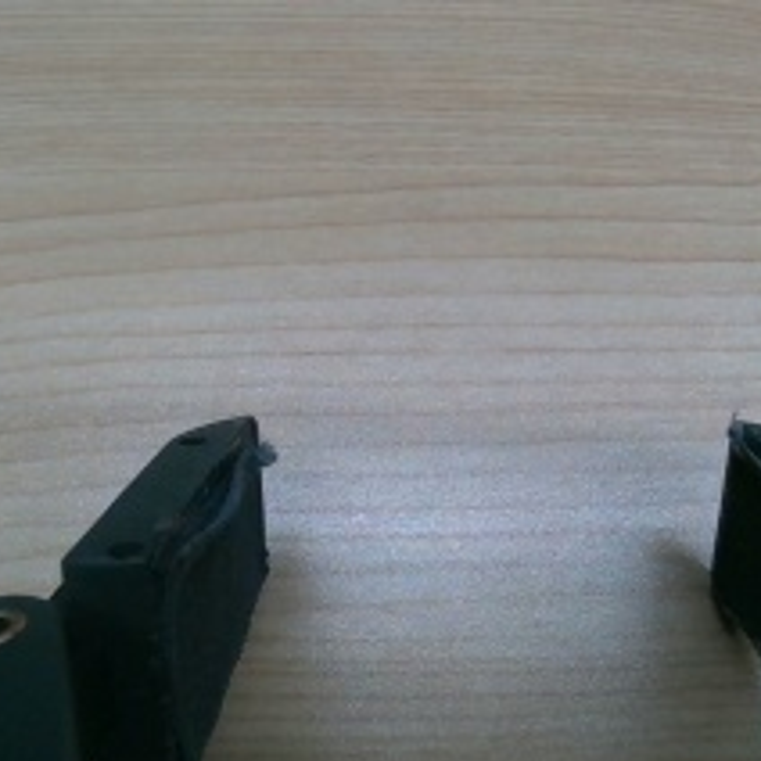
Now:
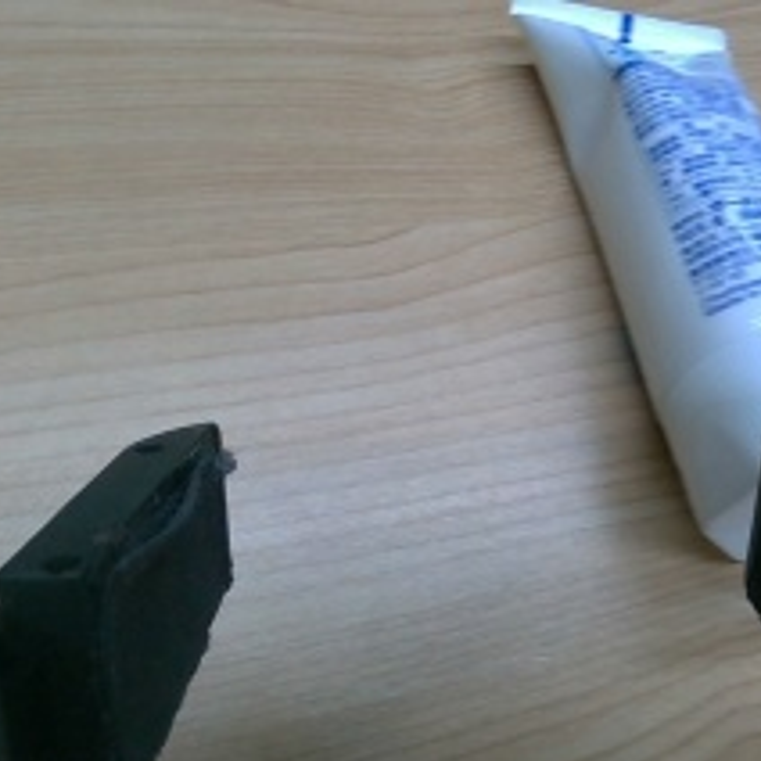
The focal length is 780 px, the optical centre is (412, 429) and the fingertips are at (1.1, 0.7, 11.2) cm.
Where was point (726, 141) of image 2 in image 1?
out of view
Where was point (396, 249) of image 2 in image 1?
out of view
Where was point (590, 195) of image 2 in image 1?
out of view
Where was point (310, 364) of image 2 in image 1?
[684, 315]
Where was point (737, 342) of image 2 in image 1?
out of view
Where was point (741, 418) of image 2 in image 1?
out of view
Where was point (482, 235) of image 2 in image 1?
out of view
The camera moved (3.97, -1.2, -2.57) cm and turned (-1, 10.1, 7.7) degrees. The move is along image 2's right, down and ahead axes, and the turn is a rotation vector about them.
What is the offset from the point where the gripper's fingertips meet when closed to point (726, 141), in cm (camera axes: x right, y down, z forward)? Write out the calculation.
Match in image 1: out of view, so can't triangulate
Estimated depth ≈ 15.1 cm
Right of the camera = (x - centre x) * depth / focal length = (726 - 412) * 15.1 / 780 = 6.1 cm
Down from the camera = (y - centre y) * depth / focal length = (141 - 429) * 15.1 / 780 = -5.6 cm
From the fingertips = (right, down, depth) - fingertips = (6.1, -5.6, 15.1) - (1.1, 0.7, 11.2) = (5.0, -6.3, 3.9) cm
Between the fingers? no
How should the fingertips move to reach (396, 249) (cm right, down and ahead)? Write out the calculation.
Match in image 1: out of view, so can't triangulate
Estimated depth ≈ 17.6 cm
Right of the camera = (x - centre x) * depth / focal length = (396 - 412) * 17.6 / 780 = -0.4 cm
Down from the camera = (y - centre y) * depth / focal length = (249 - 429) * 17.6 / 780 = -4.1 cm
From the fingertips = (right, down, depth) - fingertips = (-0.4, -4.1, 17.6) - (1.1, 0.7, 11.2) = (-1.5, -4.8, 6.4) cm
Between the fingers? no
